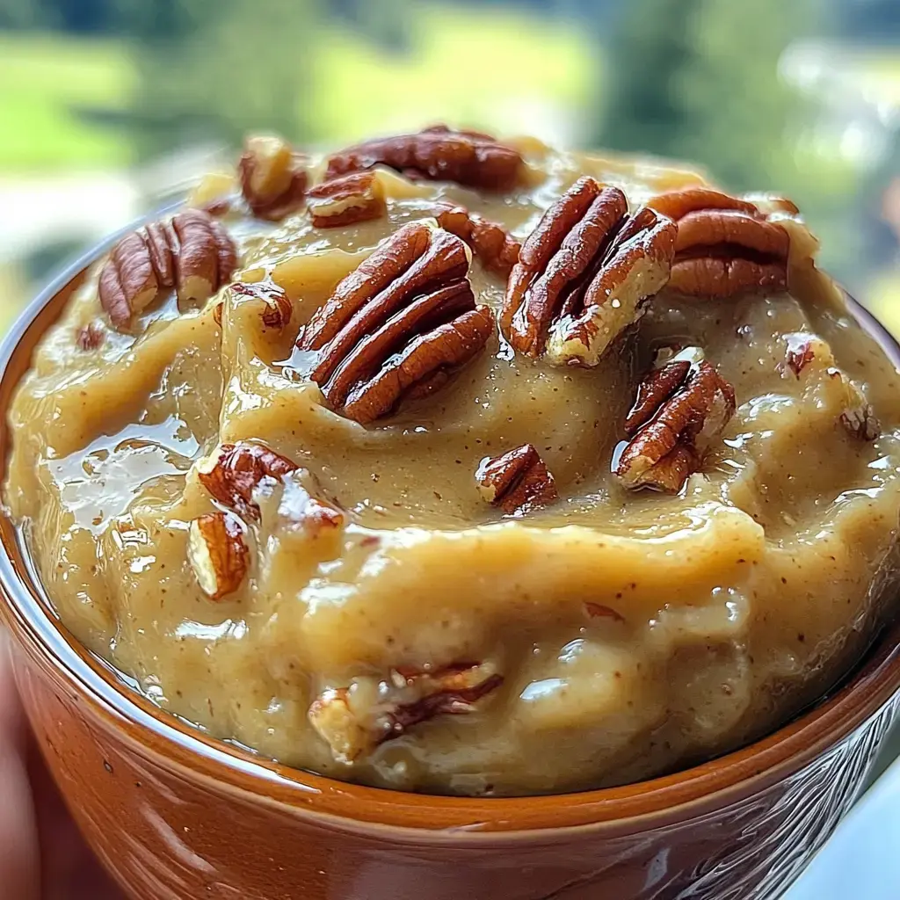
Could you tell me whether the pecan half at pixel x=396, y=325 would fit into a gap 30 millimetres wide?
Yes.
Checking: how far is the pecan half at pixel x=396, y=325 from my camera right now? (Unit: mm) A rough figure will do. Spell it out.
One hundred eighty-seven millimetres.
